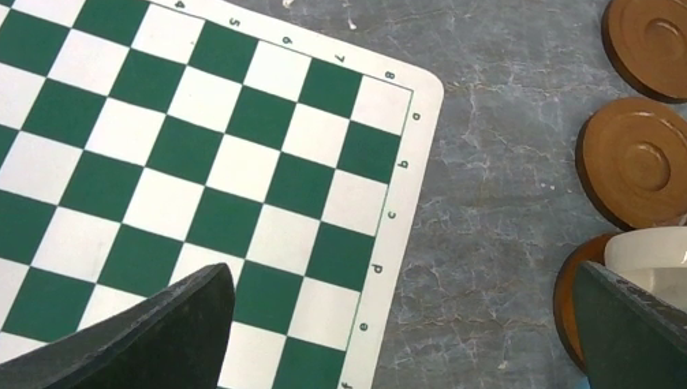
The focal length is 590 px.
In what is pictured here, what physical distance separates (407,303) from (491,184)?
0.341 feet

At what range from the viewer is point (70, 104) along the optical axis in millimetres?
380

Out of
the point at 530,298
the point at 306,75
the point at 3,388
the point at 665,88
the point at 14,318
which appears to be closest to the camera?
the point at 3,388

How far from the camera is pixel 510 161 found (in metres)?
0.413

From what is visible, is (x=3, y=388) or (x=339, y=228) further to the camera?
(x=339, y=228)

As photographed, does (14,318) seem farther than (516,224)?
No

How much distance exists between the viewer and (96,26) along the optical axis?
1.307 ft

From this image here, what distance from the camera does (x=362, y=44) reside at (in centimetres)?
42.5

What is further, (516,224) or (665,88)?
(665,88)

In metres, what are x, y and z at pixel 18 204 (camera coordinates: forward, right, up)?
(0.357, -0.184, -0.006)

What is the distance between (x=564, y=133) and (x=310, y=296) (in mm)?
224

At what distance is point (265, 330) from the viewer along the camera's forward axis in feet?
1.161

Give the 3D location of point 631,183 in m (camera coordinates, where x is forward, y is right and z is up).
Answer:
(0.414, 0.212, 0.008)

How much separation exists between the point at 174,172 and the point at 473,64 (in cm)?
22.3

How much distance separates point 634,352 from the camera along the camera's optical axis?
10.3 cm

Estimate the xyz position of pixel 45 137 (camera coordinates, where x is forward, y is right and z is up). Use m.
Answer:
(0.372, -0.175, 0.034)

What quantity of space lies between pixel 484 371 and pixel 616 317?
0.884 feet

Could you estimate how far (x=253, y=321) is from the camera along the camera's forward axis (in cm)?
35.5

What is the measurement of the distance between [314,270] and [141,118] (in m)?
0.144

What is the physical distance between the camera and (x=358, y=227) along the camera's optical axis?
382mm

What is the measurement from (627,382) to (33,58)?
389mm

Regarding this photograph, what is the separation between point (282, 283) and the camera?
0.364 metres

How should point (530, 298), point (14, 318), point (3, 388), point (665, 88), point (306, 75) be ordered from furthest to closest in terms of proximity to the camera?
1. point (665, 88)
2. point (306, 75)
3. point (530, 298)
4. point (14, 318)
5. point (3, 388)
